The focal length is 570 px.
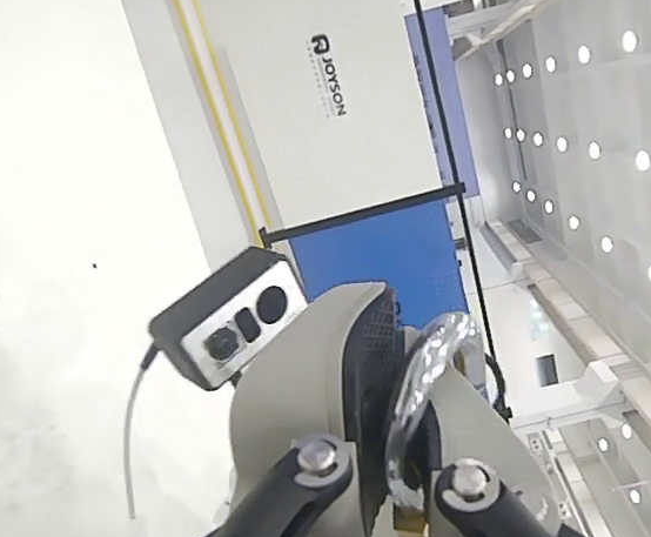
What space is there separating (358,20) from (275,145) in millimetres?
767

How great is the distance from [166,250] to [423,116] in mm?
2700

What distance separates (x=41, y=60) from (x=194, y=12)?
2929 millimetres

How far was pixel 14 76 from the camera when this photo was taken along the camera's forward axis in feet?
1.433

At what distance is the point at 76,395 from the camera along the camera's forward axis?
15.87 inches

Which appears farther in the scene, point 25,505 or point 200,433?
point 200,433

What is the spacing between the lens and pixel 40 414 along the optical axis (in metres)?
0.362

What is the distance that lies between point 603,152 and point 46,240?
37.782 ft

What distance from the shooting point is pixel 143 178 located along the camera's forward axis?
600 mm

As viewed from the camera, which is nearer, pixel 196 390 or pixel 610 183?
pixel 196 390

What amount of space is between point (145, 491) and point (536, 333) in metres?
10.862

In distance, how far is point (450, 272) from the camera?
10.968 feet

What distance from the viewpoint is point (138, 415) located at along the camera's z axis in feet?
1.535

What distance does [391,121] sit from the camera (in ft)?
10.213

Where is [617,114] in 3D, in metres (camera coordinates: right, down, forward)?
(5.292, -2.844, 9.943)

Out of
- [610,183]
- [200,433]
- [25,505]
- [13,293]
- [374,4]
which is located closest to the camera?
[25,505]

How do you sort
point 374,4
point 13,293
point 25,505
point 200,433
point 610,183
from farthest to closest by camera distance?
point 610,183
point 374,4
point 200,433
point 13,293
point 25,505

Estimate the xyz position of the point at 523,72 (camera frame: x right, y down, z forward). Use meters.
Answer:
(3.884, -3.871, 11.104)

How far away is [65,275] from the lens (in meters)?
0.429

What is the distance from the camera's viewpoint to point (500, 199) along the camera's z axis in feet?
39.302

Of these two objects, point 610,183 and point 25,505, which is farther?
point 610,183

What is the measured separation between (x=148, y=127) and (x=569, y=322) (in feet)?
36.439

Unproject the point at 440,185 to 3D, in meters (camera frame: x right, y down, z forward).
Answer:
(0.646, -0.470, 3.190)
